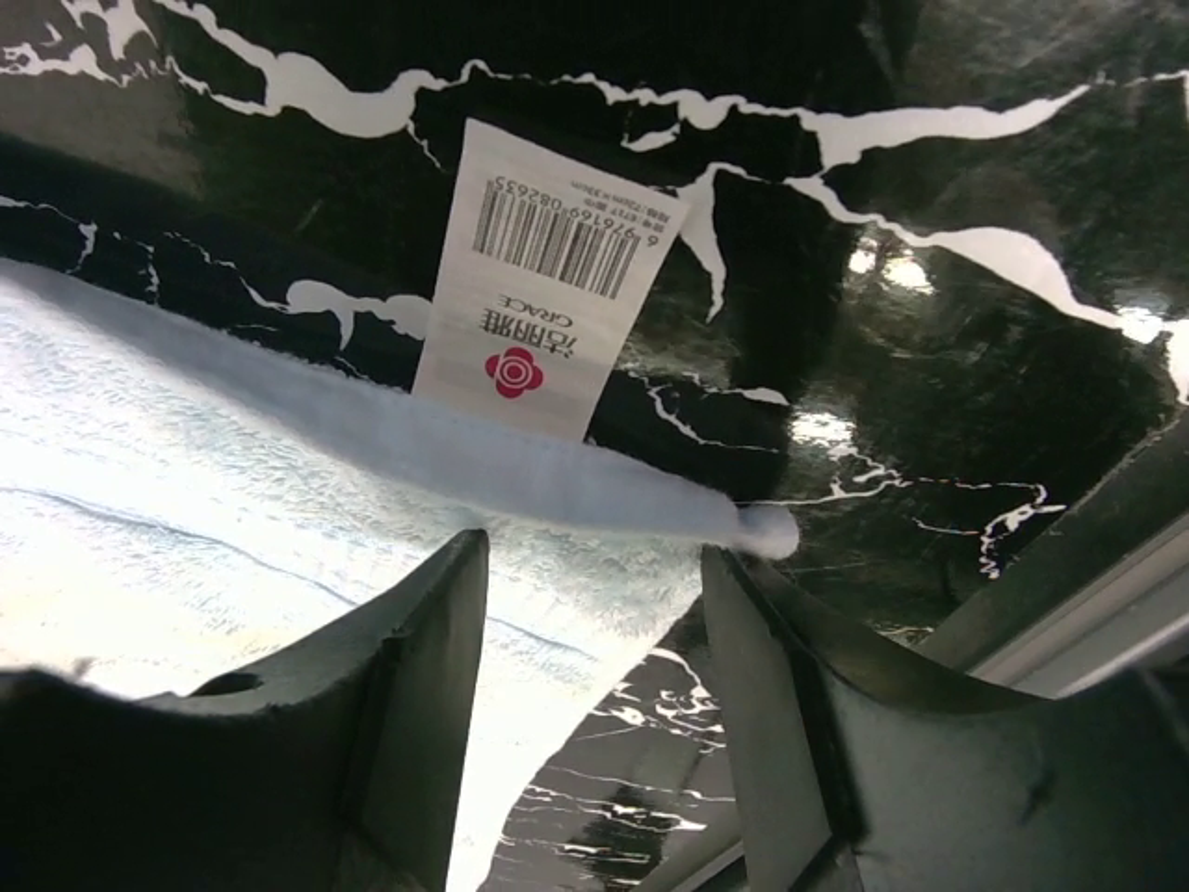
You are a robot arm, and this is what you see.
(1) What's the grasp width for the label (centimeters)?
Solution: 3.0 cm.
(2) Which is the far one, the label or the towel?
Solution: The towel.
